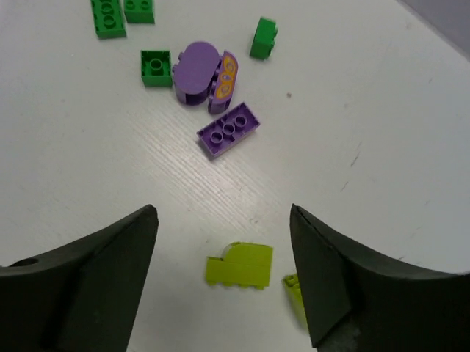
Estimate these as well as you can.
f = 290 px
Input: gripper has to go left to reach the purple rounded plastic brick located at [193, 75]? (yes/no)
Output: Yes.
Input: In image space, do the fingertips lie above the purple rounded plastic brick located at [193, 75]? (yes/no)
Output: No.
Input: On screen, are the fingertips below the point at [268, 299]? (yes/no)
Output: No.
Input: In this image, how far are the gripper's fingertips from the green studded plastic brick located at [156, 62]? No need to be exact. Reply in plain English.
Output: Straight-line range from the fingertips to the green studded plastic brick located at [156, 62]: 23 cm.
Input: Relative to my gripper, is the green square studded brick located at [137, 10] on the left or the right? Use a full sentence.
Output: Horizontally, the green square studded brick located at [137, 10] is offset from the gripper to the left.
